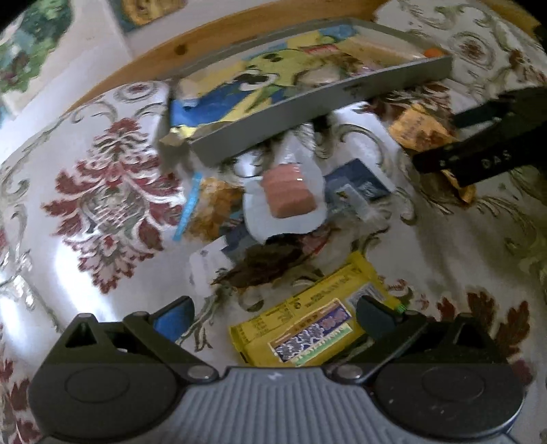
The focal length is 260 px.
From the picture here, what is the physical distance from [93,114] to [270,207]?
0.270 metres

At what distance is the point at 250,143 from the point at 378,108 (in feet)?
0.475

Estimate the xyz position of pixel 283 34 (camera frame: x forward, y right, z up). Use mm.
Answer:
(344, 13, 362)

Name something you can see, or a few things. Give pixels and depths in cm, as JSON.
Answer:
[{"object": "gold packet", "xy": [415, 130], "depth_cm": 20.7}, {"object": "yellow snack packet", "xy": [308, 324], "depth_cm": 15.1}, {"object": "pink sausage pack", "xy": [289, 195], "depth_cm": 17.8}]

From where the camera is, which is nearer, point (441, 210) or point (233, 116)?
point (441, 210)

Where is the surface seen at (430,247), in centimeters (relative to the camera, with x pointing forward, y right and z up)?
(17.3, 12.2, -0.8)

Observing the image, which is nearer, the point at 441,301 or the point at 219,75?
the point at 441,301

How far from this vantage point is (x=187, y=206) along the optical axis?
0.235 m

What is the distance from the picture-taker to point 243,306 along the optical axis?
0.594ft

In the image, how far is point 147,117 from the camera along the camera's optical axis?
251 millimetres

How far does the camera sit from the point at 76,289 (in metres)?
0.153

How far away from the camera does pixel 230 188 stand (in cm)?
23.0

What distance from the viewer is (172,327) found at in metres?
0.103

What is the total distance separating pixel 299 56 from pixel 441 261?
357mm

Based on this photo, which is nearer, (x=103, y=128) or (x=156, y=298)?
(x=156, y=298)

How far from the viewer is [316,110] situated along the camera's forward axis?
0.225 meters

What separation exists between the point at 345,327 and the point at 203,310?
0.103 meters

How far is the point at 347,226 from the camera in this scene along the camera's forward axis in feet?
0.569
